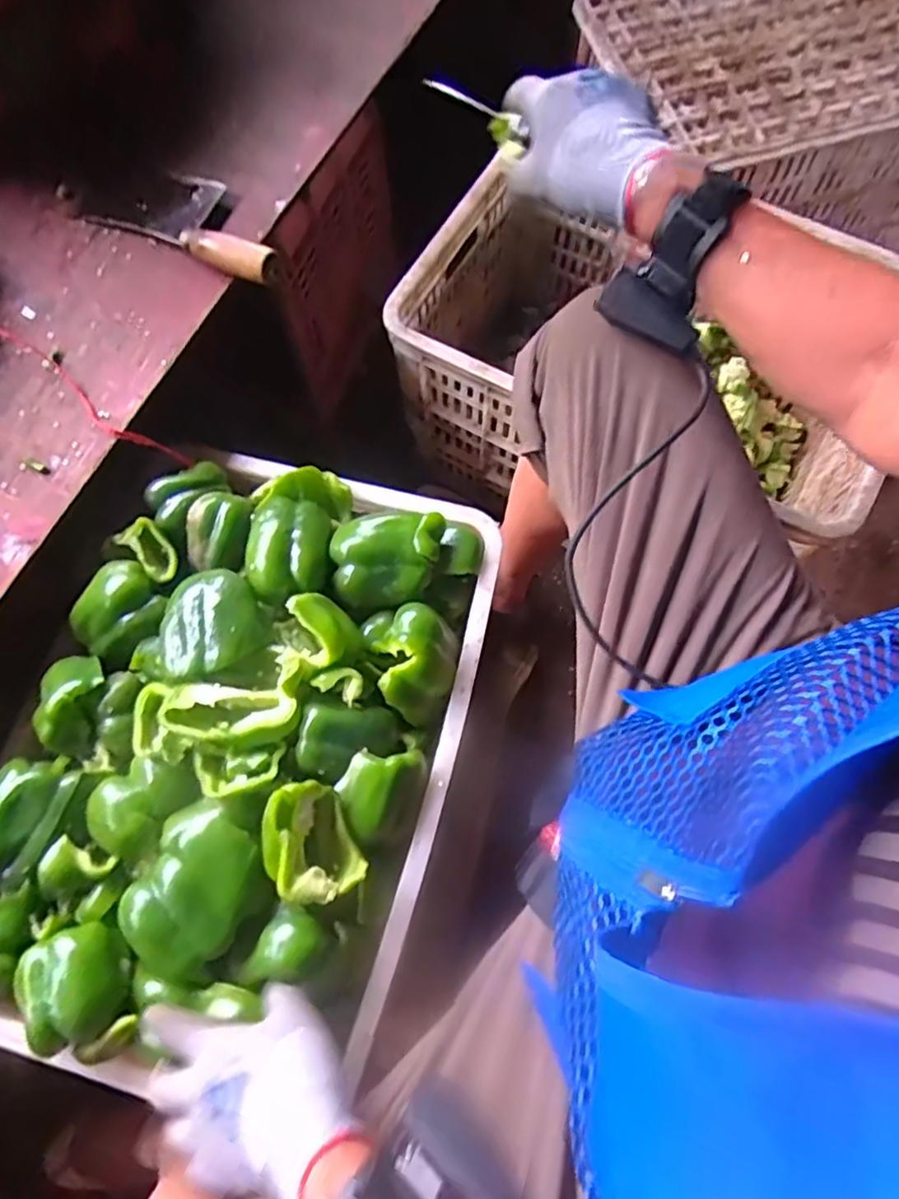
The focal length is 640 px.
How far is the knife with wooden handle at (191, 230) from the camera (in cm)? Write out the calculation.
Opposite edges: (84, 194), (278, 270)
Physical span: about 20.0 cm
Apparent span = sqrt((278 - 84)^2 + (270 - 194)^2) = 208 px
Depth = focal length * physical span / apparent span = 640 * 20.0 / 208 = 61.5 cm
